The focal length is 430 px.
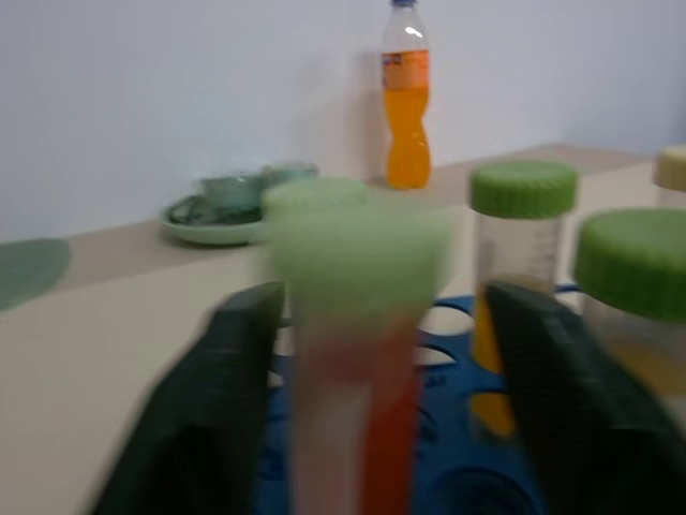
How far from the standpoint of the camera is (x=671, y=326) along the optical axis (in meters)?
0.078

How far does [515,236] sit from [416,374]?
0.224 feet

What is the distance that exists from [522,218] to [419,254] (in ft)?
0.229

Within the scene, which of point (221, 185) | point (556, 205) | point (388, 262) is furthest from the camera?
point (221, 185)

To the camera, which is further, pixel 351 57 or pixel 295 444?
pixel 351 57

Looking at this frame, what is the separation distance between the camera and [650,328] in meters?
0.081

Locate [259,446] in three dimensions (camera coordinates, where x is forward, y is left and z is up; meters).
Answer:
(0.079, 0.016, -0.035)

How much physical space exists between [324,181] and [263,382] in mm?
87

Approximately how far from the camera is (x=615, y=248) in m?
0.080

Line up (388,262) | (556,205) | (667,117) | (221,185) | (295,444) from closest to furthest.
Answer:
(388,262) → (295,444) → (556,205) → (221,185) → (667,117)

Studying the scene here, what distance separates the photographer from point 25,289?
0.382 m

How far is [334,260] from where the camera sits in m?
0.077

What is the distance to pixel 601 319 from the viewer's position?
0.287ft

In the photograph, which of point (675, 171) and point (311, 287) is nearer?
point (311, 287)

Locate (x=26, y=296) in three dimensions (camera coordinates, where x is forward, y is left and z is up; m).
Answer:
(0.367, 0.278, -0.032)

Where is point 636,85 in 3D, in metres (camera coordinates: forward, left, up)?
(0.827, -0.582, 0.349)

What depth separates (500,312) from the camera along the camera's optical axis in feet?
0.324

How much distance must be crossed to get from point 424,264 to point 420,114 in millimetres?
528

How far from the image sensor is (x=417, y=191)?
58.3 cm

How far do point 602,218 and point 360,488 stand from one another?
83 millimetres

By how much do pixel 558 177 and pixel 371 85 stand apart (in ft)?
1.768

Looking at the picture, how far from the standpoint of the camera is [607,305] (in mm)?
84

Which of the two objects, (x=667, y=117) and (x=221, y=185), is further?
(x=667, y=117)
